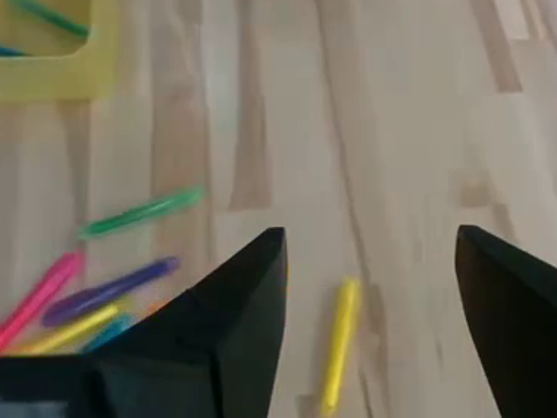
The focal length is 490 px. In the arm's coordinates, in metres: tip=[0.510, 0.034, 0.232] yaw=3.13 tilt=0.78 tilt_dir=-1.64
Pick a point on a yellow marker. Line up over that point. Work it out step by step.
Yellow marker: pixel (339, 339)
Where the gripper would land: (331, 341)
Error right in the picture: about 0.005 m
Error up in the picture: about 0.001 m
Picture right, in the arm's axes = (cos(yaw), sin(yaw)) = (cos(3.13), sin(3.13)) = (-1.000, 0.012)
Picture up, in the arm's axes = (-sin(yaw), cos(yaw)) = (-0.012, -1.000)
Move = error right * picture right + error up * picture up = 0.005 * (-1.000, 0.012) + 0.001 * (-0.012, -1.000) = (-0.005, -0.001) m
New position = tip + move = (0.510, 0.034) + (-0.005, -0.001) = (0.505, 0.033) m
Distance to move = sqrt((-0.005)^2 + (-0.001)^2) = 0.005 m
Lined up already (within 0.02 m)? 0.005 < 0.02, so yes
